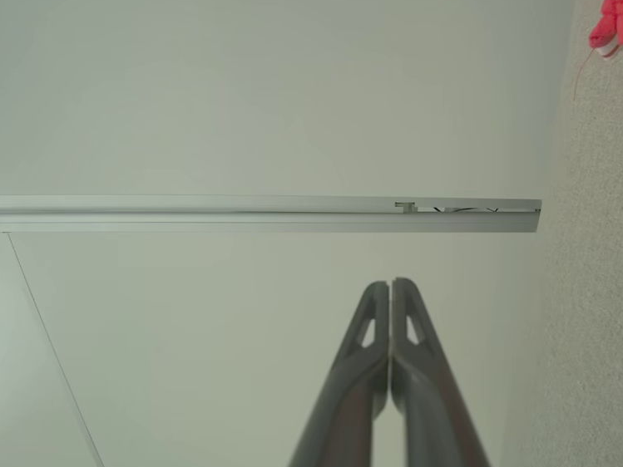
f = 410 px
> The point at (524, 390) or the point at (507, 304), farther from camera?
The point at (507, 304).
> How far into the scene is the point at (206, 277), counting from the camera?
77.0 centimetres.
> how far is it the point at (102, 85) to the point at (524, 390)
70.3 centimetres.
> How far away from the viewer does the point at (225, 360) sit?
84.1 centimetres.
> Work out how far the point at (37, 167) is from the camera's viewpoint.
76.5 centimetres.
> What's the camera depth reading for the point at (102, 85)?
67.3 centimetres.
> From the camera, how far is the point at (191, 264)?
76.3 centimetres.
> What is the Euclidean distance between the point at (37, 167) and the point at (507, 304)?
86.0 centimetres.
